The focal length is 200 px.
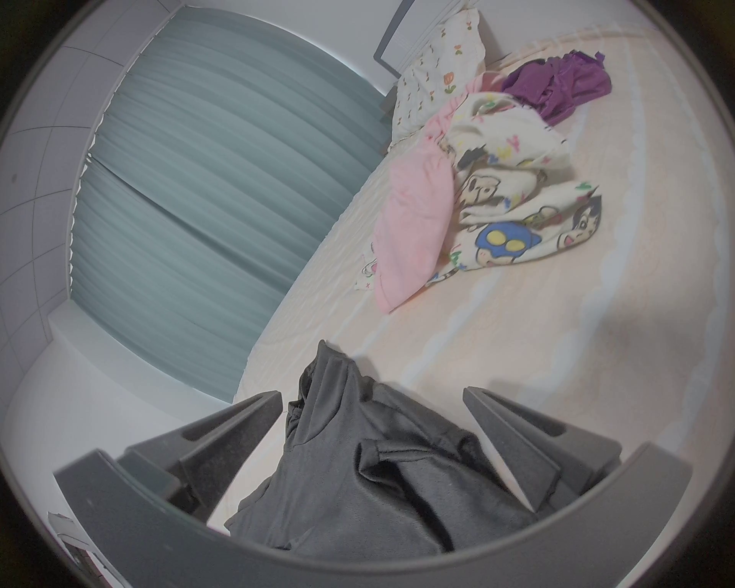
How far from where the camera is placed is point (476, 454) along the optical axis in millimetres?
81

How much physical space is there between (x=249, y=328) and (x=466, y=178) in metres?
1.871

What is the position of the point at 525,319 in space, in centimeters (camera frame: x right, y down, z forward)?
(9.9, 1.5, 10.3)

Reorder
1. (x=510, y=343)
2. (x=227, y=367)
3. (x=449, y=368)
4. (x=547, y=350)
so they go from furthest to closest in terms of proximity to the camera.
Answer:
(x=227, y=367) > (x=449, y=368) > (x=510, y=343) > (x=547, y=350)

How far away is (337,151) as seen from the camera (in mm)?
1175

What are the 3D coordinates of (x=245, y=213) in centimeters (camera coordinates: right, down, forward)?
(-85.1, -57.1, 120.4)

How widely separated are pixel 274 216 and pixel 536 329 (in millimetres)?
1503

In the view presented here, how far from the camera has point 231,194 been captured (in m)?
1.120

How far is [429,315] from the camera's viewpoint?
17.5 cm

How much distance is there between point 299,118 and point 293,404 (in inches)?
61.69

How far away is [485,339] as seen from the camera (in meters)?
0.120

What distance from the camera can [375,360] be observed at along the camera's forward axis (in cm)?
20.1

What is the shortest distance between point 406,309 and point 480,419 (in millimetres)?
136

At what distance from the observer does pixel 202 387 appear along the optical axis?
5.652 feet

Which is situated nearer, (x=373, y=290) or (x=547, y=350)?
(x=547, y=350)

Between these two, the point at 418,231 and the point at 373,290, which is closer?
the point at 418,231

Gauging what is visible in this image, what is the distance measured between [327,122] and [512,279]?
5.047 ft

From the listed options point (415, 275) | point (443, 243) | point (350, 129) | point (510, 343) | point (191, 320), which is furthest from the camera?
point (191, 320)

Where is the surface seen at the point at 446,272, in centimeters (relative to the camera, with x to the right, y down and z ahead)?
(7.3, -2.0, 17.4)

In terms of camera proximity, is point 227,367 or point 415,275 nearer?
point 415,275

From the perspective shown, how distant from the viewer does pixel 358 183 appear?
130.3 centimetres

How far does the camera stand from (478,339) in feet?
0.409

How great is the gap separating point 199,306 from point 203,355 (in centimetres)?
56.9
